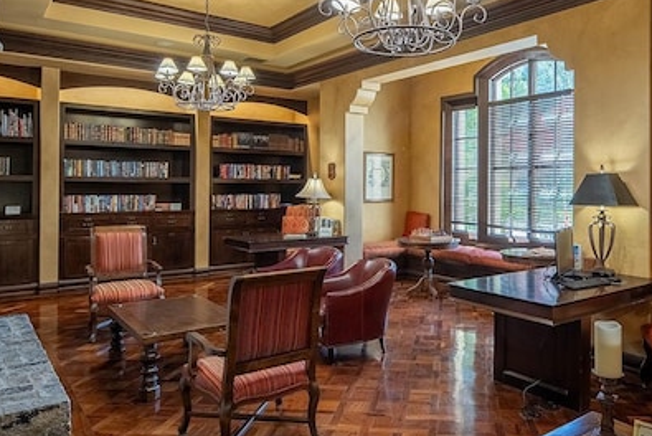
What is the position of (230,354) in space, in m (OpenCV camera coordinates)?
(-0.43, 0.62, 2.63)

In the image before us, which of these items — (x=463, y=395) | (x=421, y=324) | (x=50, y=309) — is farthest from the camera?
(x=50, y=309)

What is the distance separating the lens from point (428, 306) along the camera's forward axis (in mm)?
5946

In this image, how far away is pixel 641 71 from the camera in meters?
3.51

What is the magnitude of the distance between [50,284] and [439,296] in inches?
184

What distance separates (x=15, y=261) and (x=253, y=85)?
3553 millimetres

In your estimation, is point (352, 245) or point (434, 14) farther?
point (352, 245)

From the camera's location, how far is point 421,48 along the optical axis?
3.41 meters

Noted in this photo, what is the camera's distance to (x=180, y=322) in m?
3.73

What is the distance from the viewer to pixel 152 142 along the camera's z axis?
765 centimetres

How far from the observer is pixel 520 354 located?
11.4ft

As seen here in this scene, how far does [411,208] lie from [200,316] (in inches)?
197

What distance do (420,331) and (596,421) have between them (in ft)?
10.5

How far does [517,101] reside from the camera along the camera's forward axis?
6679mm

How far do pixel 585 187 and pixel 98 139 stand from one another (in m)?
6.00

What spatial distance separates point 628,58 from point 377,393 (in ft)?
9.58

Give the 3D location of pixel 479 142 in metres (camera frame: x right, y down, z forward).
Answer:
(2.12, -1.03, 7.19)

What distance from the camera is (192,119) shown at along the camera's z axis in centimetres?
789

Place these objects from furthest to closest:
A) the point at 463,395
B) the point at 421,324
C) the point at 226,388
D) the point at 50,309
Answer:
the point at 50,309 > the point at 421,324 > the point at 463,395 > the point at 226,388

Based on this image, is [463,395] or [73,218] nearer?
[463,395]

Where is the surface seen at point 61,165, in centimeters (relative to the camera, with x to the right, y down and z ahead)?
(-317, -65, 710)

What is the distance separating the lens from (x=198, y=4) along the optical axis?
5.94 metres

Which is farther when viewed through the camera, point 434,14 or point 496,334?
point 496,334
